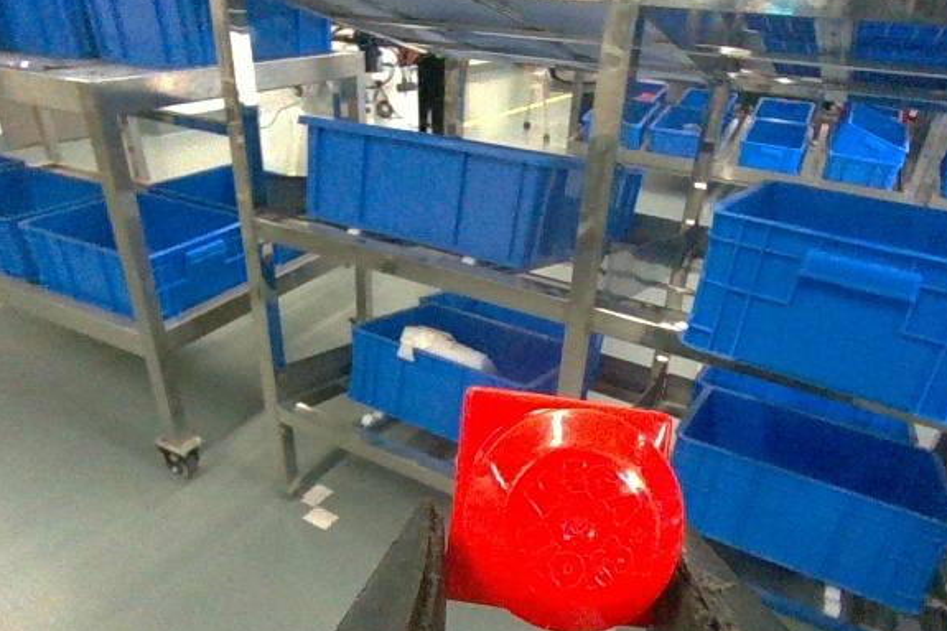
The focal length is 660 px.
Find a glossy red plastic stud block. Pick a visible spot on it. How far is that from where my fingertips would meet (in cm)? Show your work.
Where the fingertips would meet: at (536, 528), depth ≈ 10.1 cm
Glossy red plastic stud block: at (567, 504), depth ≈ 7.9 cm
Forward = object depth - fingertip depth = 7.9 - 10.1 = -2.2 cm
Right of the fingertips ≈ 0.2 cm
Down from the fingertips ≈ -0.8 cm
Straight-line distance = sqrt(forward^2 + right^2 + down^2) = sqrt((-2.2)^2 + 0.2^2 + (-0.8)^2) = 2.3 cm
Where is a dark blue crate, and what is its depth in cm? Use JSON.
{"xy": [422, 392], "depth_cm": 133.2}
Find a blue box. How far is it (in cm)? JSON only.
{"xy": [857, 295], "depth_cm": 66.6}
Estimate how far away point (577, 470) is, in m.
0.081
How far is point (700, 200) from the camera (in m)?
1.486
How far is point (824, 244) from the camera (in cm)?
66.8
